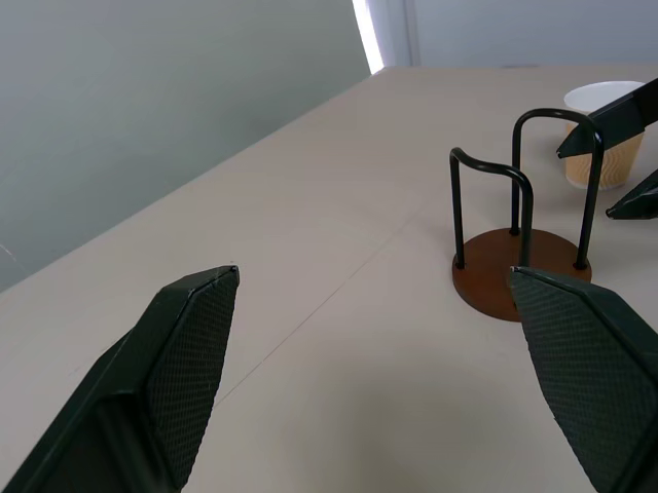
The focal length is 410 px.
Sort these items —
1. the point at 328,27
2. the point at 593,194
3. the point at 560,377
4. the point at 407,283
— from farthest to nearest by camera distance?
the point at 328,27
the point at 407,283
the point at 593,194
the point at 560,377

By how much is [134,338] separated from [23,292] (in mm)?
624

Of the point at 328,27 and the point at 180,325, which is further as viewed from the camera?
the point at 328,27

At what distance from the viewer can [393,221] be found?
1.371ft

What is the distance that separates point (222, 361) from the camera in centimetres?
9.1

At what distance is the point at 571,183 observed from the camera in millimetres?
380

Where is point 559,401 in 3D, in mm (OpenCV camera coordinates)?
(47, 31, 82)

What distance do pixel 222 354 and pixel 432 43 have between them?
1029 mm

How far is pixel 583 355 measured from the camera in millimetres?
73

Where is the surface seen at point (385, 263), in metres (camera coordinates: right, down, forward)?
(0.052, 0.014, 0.372)

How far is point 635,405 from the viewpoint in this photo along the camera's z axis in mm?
61

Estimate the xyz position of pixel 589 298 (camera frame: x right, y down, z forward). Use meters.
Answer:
(0.048, 0.009, 0.074)

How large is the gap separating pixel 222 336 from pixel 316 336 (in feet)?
0.781

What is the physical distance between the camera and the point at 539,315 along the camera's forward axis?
9.0cm

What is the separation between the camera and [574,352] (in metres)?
0.076

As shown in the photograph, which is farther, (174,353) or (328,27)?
(328,27)

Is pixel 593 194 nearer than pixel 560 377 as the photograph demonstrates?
No

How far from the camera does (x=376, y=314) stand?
32.5cm

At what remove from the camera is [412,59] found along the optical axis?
988mm

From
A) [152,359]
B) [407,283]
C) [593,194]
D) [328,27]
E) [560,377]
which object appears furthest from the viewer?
[328,27]

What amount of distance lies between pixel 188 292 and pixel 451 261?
305 millimetres

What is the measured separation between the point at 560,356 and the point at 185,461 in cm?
7.5
